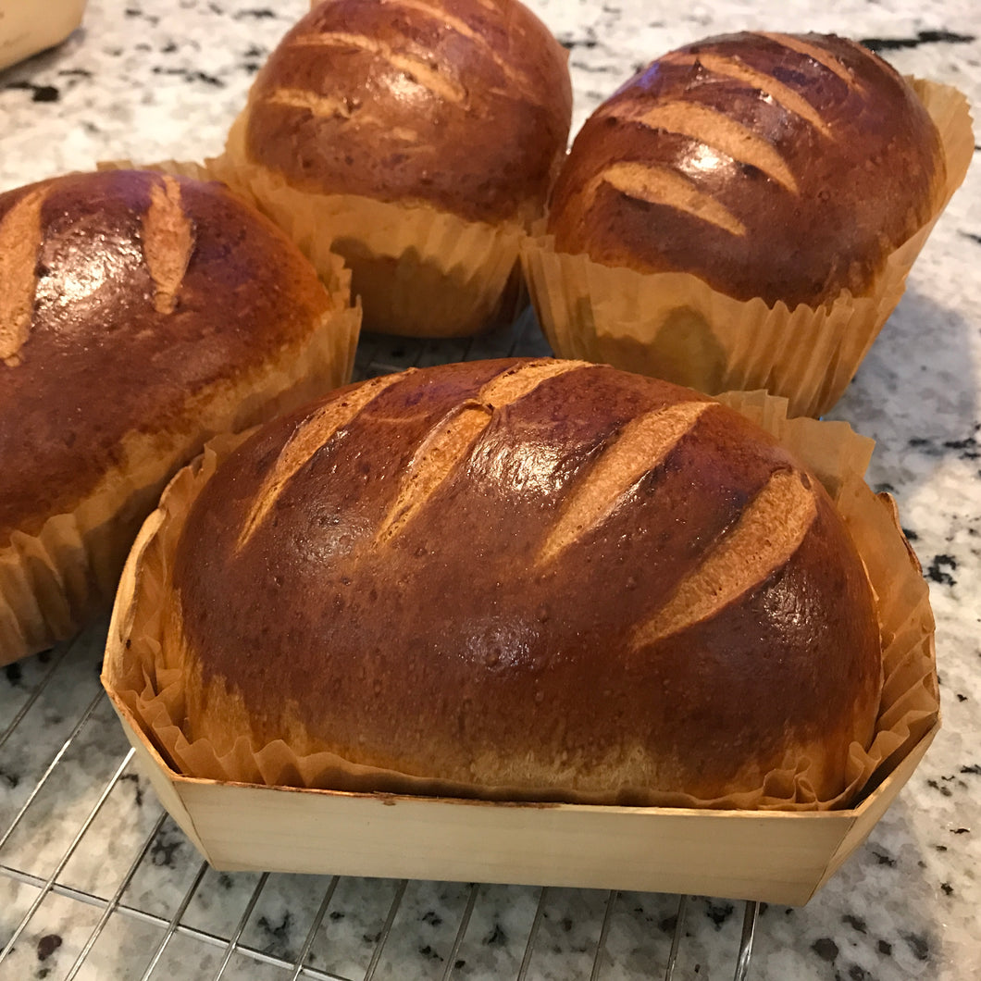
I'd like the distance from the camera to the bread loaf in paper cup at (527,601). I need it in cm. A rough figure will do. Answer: Its depth is about 30 cm.
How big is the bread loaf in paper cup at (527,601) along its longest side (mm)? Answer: I'd say 170 mm.
